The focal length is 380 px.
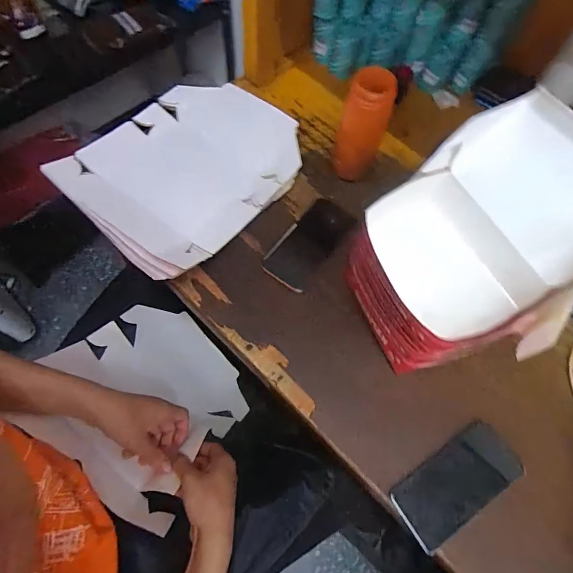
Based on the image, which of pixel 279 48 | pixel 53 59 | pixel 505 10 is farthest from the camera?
pixel 53 59

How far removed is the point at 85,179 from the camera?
2.006ft

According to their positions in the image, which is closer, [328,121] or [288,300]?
[288,300]

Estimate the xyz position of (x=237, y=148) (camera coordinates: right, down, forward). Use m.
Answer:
(-0.085, -0.240, 0.668)

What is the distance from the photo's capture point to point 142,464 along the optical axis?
0.534m

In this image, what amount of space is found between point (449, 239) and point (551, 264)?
0.348 ft

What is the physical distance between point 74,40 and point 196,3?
399mm

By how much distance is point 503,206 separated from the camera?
40.8 centimetres

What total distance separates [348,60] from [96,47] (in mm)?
824

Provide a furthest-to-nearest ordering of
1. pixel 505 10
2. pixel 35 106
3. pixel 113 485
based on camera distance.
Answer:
1. pixel 35 106
2. pixel 505 10
3. pixel 113 485

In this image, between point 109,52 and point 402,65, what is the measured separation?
892 mm

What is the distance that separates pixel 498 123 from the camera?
1.280 feet

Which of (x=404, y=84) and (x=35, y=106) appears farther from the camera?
(x=35, y=106)

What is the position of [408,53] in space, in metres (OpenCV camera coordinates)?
(0.243, -0.465, 0.765)

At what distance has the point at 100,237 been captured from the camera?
141.6 cm

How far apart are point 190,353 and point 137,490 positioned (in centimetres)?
26.8

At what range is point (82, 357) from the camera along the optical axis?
0.616 metres

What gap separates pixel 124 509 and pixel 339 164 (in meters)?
0.588

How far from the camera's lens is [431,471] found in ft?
1.537

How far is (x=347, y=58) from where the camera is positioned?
0.782 meters

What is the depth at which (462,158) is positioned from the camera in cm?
42.4

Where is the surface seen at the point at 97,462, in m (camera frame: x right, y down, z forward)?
(-0.246, 0.229, 0.498)

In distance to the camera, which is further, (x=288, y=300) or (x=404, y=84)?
(x=404, y=84)
